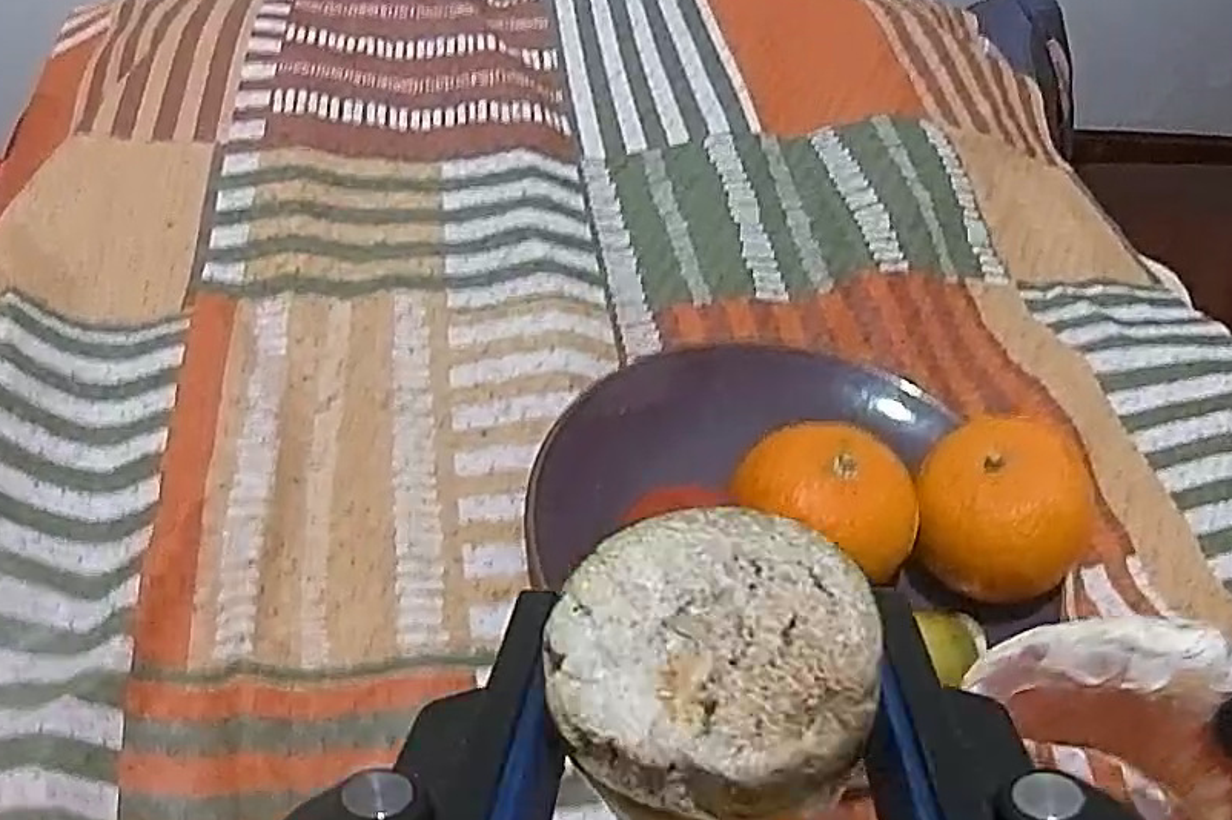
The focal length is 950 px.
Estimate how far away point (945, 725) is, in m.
0.088
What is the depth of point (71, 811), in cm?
20.3
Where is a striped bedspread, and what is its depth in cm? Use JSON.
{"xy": [157, 521], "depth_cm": 28.5}
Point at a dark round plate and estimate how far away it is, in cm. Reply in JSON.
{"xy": [678, 416], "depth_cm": 36.4}
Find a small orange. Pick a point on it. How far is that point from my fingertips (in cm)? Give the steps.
Where the fingertips would meet: at (716, 623), depth ≈ 13.1 cm
Small orange: at (831, 478), depth ≈ 30.3 cm
Ahead = object depth - fingertip depth = 30.3 - 13.1 = 17.2 cm
Right of the fingertips ≈ 3.7 cm
Down from the fingertips ≈ -0.2 cm
Total distance = √(ahead² + right² + down²) = √(17.2² + 3.7² + (-0.2)²) = 17.6 cm
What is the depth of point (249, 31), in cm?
48.4
